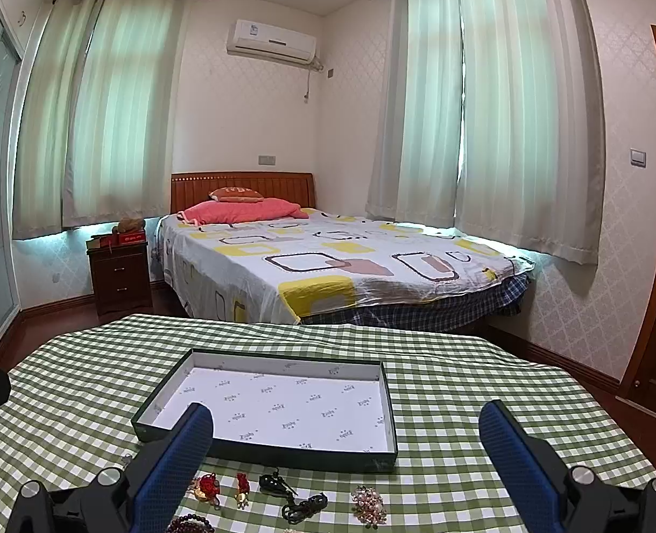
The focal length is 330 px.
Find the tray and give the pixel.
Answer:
(267, 459)

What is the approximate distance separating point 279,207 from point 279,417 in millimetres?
2218

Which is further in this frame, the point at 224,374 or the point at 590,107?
the point at 590,107

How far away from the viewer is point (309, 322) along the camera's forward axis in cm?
81.6

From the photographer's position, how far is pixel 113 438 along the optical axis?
0.331 m

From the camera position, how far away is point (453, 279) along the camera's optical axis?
1.203m

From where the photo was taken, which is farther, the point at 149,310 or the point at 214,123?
the point at 214,123

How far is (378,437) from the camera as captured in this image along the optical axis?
376 mm

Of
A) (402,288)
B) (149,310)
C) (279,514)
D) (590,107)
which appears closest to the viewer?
(279,514)

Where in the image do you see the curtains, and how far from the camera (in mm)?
[100, 106], 1848 mm

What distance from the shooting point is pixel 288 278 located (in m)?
0.851

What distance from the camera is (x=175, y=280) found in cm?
178.0

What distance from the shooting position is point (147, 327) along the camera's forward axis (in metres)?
0.735

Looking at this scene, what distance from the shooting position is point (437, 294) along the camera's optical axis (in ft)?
3.616

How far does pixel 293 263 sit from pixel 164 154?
189.6 centimetres

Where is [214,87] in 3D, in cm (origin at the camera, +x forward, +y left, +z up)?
(245.8, 97.8, 158.7)

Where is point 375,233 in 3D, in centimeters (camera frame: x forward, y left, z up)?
(180.9, -25.8, 18.2)

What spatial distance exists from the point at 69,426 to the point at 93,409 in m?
0.055

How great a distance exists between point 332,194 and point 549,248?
1.984 meters
